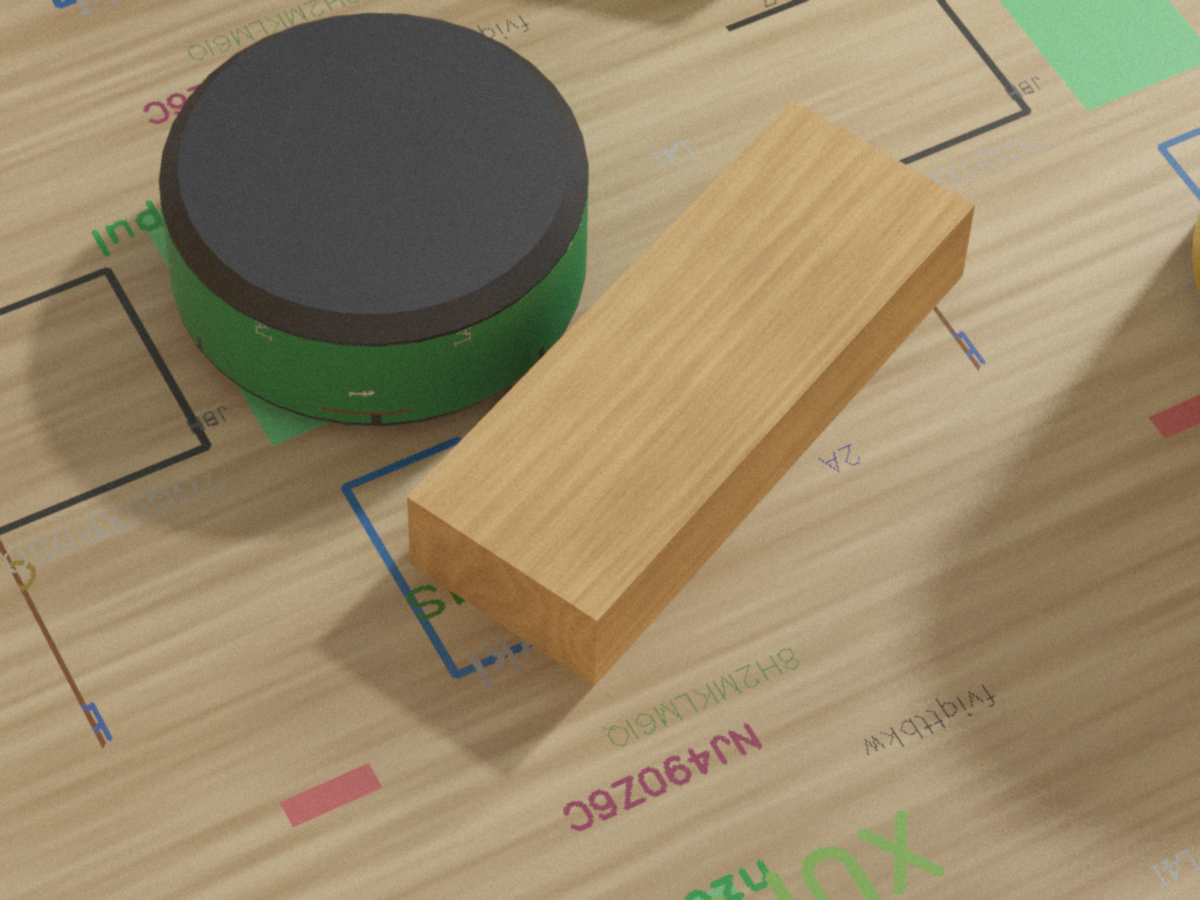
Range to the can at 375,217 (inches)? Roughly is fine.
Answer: Around 27in
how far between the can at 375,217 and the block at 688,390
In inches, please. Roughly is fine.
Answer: Around 3in
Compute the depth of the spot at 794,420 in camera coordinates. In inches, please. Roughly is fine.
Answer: Around 26in
